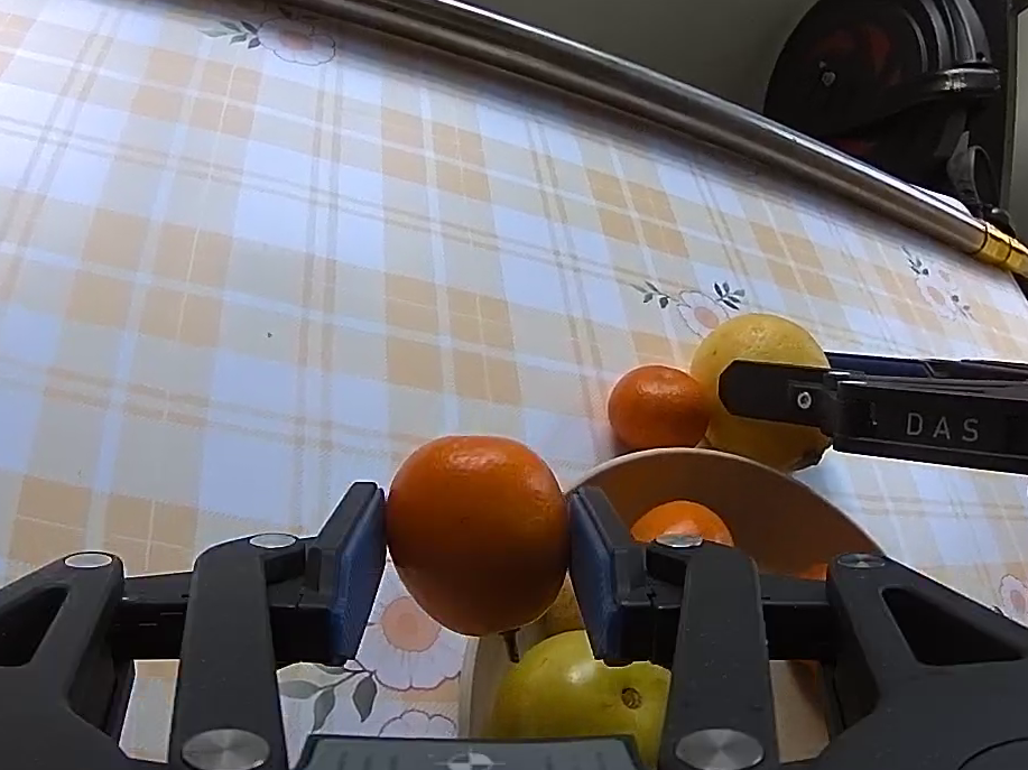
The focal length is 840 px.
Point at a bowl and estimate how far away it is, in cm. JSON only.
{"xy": [783, 527], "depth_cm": 27.3}
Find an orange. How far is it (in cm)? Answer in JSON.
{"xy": [478, 521], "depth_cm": 13.4}
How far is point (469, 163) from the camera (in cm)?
36.6
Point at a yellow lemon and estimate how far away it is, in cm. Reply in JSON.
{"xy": [752, 334], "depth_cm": 29.2}
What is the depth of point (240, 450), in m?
0.229
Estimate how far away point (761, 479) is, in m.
0.270
